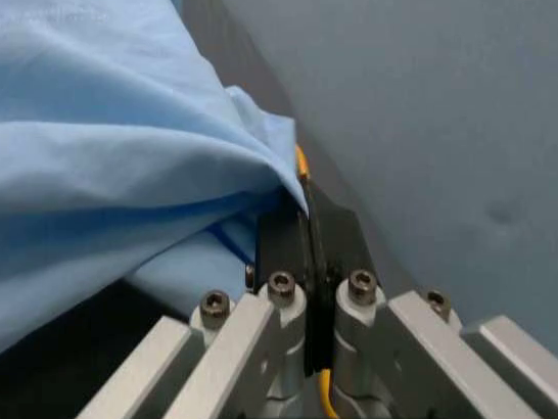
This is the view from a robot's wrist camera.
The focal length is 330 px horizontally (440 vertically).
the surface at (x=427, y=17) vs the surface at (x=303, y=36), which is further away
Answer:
The surface at (x=303, y=36).
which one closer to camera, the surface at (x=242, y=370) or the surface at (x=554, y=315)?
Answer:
The surface at (x=242, y=370).
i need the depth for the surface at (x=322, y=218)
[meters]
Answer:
0.120 m.
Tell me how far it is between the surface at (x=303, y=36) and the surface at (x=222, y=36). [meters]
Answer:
0.140 m.
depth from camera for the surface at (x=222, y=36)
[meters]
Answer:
0.531 m.
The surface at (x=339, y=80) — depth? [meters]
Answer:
0.538 m.
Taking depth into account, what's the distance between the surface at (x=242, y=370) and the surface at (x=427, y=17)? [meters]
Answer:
0.492 m.
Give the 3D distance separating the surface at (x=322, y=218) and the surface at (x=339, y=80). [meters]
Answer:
0.453 m.
